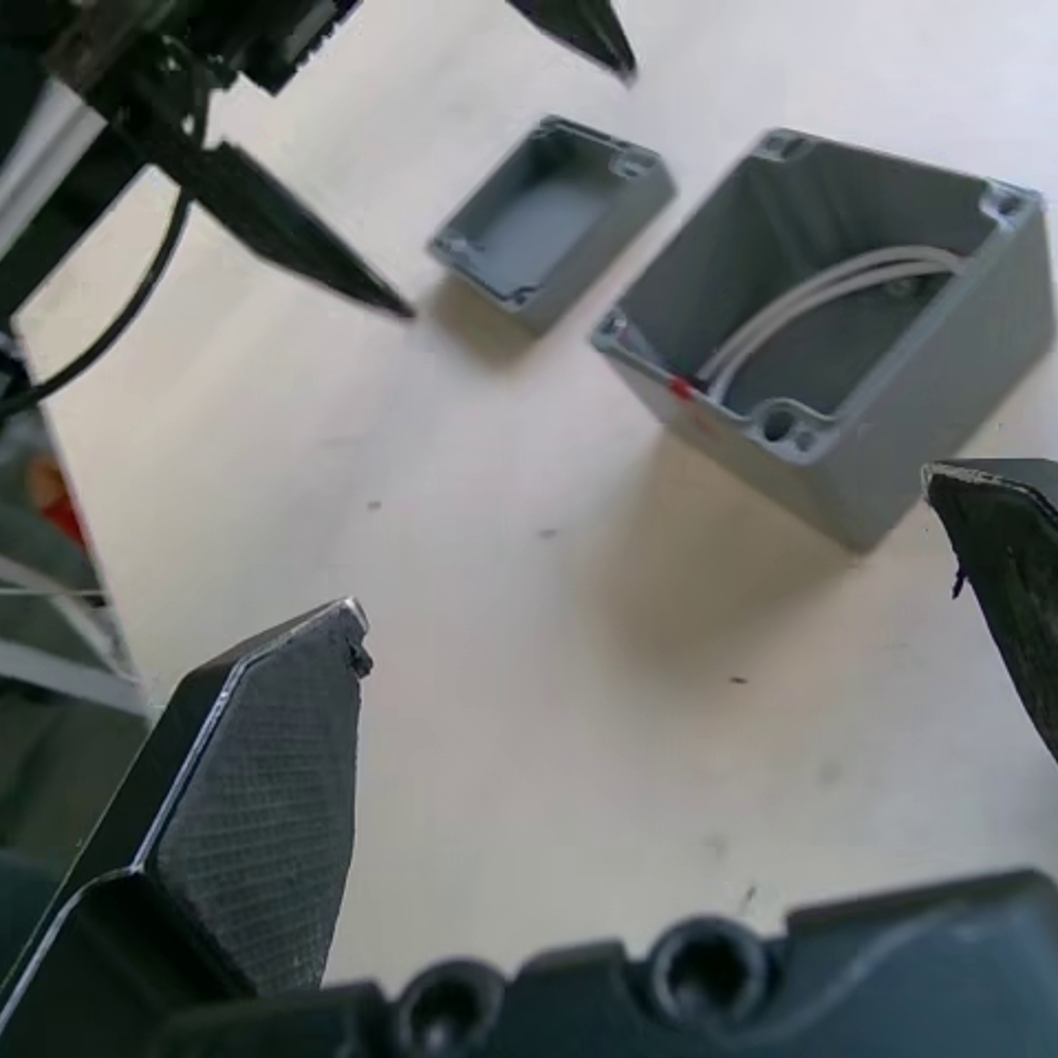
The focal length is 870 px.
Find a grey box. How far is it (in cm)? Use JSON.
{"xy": [880, 380], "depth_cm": 16.0}
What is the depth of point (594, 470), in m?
0.240
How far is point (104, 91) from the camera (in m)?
0.219
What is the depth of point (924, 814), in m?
0.158
